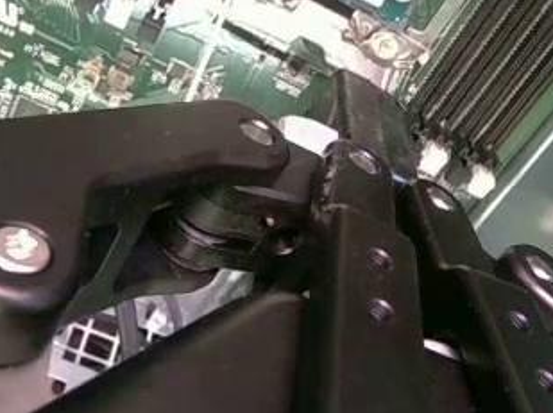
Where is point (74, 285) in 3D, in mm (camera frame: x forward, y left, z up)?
(72, 20, -8)

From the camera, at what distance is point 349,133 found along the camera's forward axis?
0.449ft

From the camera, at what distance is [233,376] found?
0.242 ft

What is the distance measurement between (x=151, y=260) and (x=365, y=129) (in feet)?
0.180

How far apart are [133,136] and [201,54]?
0.151 m

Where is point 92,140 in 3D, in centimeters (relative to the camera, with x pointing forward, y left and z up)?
(9.1, 2.3, 0.9)

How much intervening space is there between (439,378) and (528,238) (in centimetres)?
16.3

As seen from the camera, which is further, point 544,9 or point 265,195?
point 544,9

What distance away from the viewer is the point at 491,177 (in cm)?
24.7

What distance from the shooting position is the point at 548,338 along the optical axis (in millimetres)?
95

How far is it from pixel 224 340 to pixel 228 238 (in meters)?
0.035

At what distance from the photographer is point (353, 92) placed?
154 millimetres

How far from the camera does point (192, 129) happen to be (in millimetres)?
105

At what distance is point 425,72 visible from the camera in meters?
0.243

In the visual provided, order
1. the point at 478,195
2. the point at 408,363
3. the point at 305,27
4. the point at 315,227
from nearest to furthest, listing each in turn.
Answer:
the point at 408,363, the point at 315,227, the point at 305,27, the point at 478,195

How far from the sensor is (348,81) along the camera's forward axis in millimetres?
157

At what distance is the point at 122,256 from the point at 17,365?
0.031 metres

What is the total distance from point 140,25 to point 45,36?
1.30 inches

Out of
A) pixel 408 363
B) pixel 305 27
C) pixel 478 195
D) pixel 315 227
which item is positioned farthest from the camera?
pixel 478 195

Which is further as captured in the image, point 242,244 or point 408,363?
point 242,244

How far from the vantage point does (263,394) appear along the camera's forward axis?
73mm

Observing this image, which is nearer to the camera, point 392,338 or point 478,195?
point 392,338

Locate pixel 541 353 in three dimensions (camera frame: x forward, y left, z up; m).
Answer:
(0.090, -0.034, -0.019)
